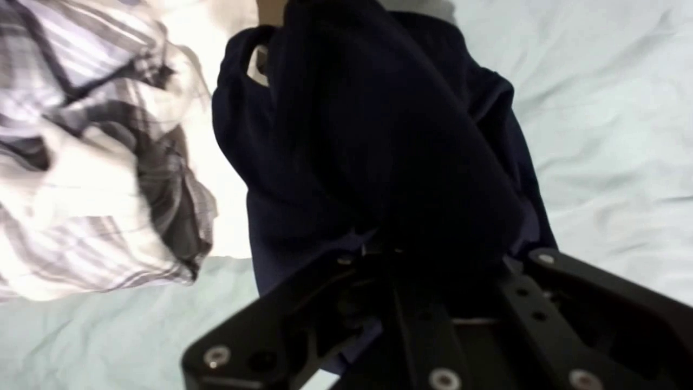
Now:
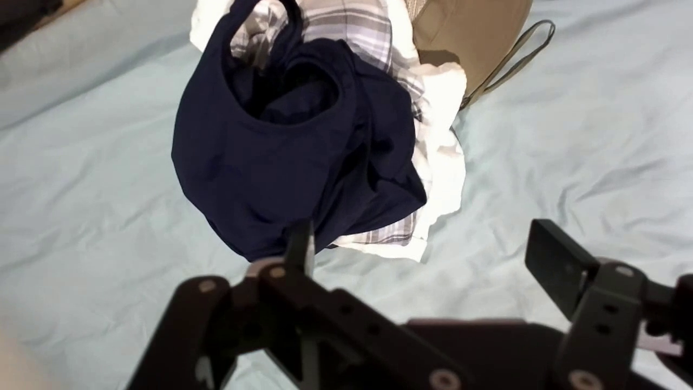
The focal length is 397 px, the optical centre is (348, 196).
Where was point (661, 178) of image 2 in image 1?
[565, 107]
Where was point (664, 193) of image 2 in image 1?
[570, 126]
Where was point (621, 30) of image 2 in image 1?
out of view
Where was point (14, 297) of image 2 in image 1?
out of view
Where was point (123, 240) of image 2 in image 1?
out of view
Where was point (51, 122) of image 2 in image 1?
out of view
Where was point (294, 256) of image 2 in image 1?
on the gripper
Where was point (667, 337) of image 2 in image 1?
on the gripper
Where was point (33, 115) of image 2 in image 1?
out of view
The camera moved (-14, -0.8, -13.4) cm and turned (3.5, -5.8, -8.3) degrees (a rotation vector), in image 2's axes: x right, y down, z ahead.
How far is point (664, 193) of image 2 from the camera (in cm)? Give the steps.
In image 1: (570, 126)
Lens distortion: small
Corrected for the turn = (570, 126) rotated by (-3.5, 5.8, 8.3) degrees = (631, 185)
Parallax in x = 631 - 664 = -33 px
Pixels from centre = 631 - 348 = 283 px
Depth = (focal length * move right - pixels from centre * move ahead) / parallax = (397 * (-14) - 283 * (-13.4)) / (-33) = (-5558 - (-3792.2)) / (-33) = -1765.8 / (-33) = 53.5 cm
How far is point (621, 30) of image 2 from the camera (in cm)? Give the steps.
In image 1: out of view, so can't triangulate
Depth: about 45.3 cm
